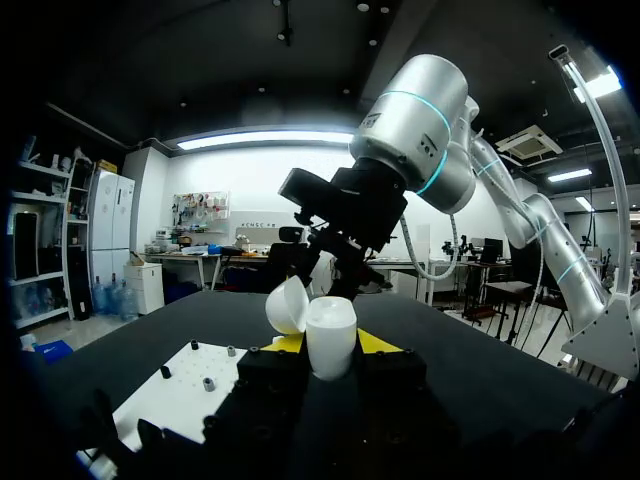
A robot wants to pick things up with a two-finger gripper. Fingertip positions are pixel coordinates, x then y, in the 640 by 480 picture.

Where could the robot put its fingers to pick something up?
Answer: [[198, 380], [223, 393]]

